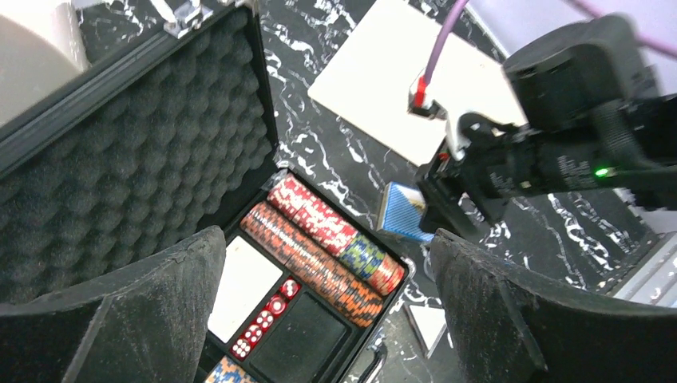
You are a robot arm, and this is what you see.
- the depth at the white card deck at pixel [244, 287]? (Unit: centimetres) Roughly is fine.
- That's 37 centimetres.
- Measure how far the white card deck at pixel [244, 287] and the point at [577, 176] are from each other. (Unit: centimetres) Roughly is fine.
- It's about 32 centimetres.
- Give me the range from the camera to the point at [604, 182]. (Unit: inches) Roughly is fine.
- It's 9 inches away.
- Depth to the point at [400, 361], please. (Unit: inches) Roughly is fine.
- 16 inches from the camera.
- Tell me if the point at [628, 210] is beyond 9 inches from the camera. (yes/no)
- Yes
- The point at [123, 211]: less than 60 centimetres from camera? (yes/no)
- Yes
